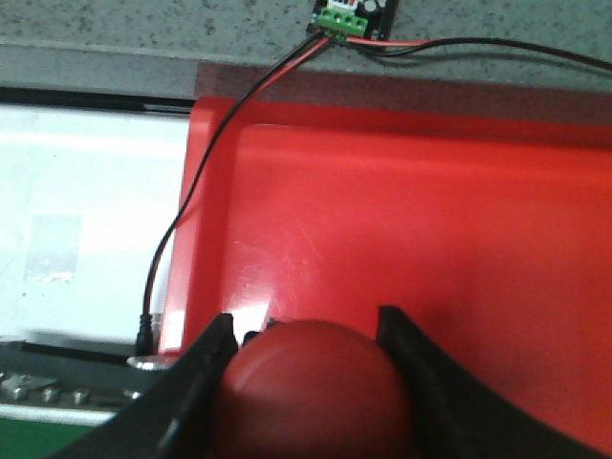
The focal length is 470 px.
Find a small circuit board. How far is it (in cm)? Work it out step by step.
Location: (342, 18)
Edges: (311, 20), (393, 20)
Size in pixels = 393 - 311 = 82 px
Actual size ≈ 3.7 cm
Depth = focal length × actual size / size in pixels = 470 × 3.7 / 82 = 21.2 cm
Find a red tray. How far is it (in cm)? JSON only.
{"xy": [330, 214], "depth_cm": 29.1}
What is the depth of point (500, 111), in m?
0.238
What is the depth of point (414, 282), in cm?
28.2
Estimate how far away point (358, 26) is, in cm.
20.2
